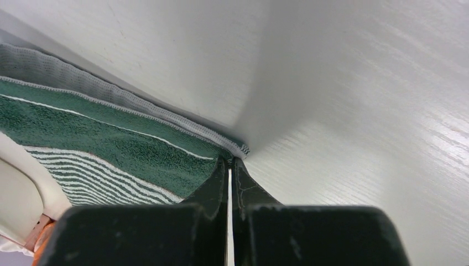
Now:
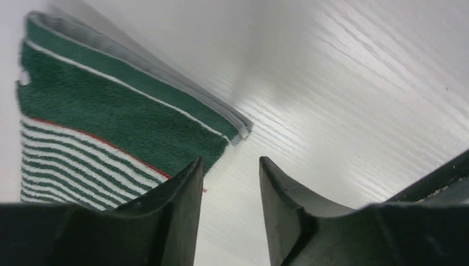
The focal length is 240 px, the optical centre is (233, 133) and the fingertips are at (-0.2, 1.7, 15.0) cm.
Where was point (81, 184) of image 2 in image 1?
[101, 188]
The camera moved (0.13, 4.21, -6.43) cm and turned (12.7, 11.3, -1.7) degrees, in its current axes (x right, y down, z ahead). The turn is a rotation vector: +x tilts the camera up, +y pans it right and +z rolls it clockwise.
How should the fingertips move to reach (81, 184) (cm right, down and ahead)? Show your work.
Same point in image 1: (101, 188)
Lens distortion: small
With the camera's turn undone = (101, 188) rotated by (-12.7, -11.3, 1.7) degrees = (12, 256)
Disparity in y = 256 - 184 = 72 px
Pixels from centre = 256 - 133 = 123 px
Depth = (focal length * move down - pixels from centre * move ahead) / disparity = (240 * 4.21 - 123 * (-6.43)) / 72 = (1010.4 - (-790.89)) / 72 = 1801.29 / 72 = 25.0 cm
Right of the camera ≈ -16.0 cm
Down from the camera ≈ 5.3 cm
Offset = (right, down, depth) - fingertips = (-16.0, 5.3, 25.0) - (-0.2, 1.7, 15.0) = (-15.8, 3.6, 10.0) cm
If I closed now, would that point be between the fingertips? no
